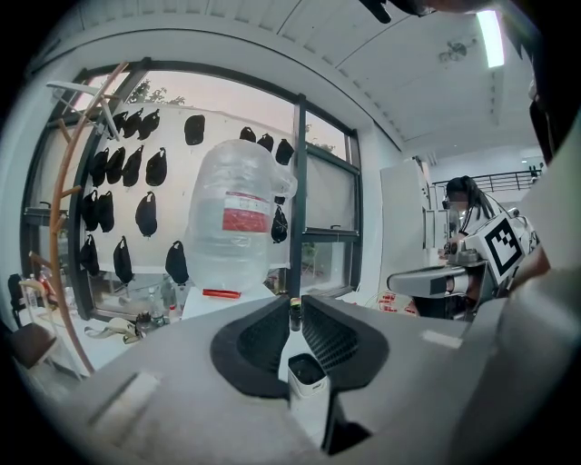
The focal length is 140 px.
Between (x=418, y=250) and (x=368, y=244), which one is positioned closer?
(x=418, y=250)

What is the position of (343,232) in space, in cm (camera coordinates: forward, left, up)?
(139.1, -53.1, -2.3)

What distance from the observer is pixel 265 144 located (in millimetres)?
1001

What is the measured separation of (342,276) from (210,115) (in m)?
2.072

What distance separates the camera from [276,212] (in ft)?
3.493

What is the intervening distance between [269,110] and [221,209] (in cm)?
127.8

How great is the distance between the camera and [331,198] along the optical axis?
1.333 meters

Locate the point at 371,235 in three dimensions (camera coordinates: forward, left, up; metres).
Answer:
(1.436, -0.895, -0.067)

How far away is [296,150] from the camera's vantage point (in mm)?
1110

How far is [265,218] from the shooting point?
40.5cm

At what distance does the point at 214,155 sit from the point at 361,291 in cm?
182.5

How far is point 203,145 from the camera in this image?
770 millimetres

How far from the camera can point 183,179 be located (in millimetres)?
723

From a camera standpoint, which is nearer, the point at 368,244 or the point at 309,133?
the point at 309,133

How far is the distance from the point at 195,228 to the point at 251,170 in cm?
21.2

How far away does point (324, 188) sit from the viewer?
4.201 ft

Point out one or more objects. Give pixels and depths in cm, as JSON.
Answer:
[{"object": "bottle", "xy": [231, 218], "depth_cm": 32.1}]
